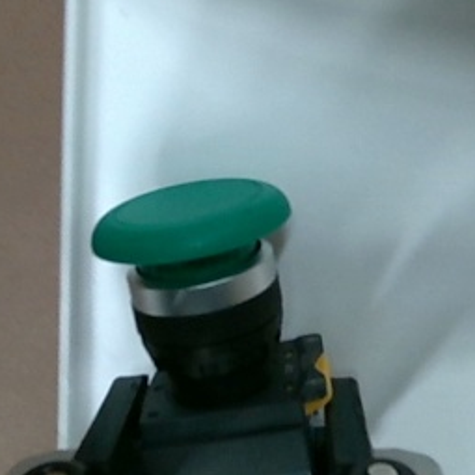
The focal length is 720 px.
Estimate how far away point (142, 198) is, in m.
0.156
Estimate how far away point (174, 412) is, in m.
0.136
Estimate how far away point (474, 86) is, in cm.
16.9
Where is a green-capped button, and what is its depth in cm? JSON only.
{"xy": [196, 222], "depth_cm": 13.8}
